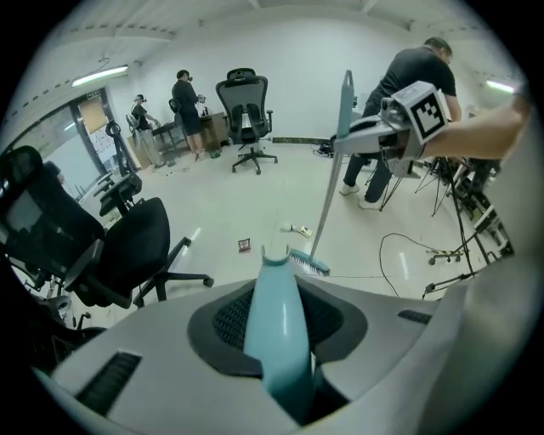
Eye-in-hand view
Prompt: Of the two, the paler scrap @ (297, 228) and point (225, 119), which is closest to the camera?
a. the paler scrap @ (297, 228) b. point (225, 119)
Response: a. the paler scrap @ (297, 228)

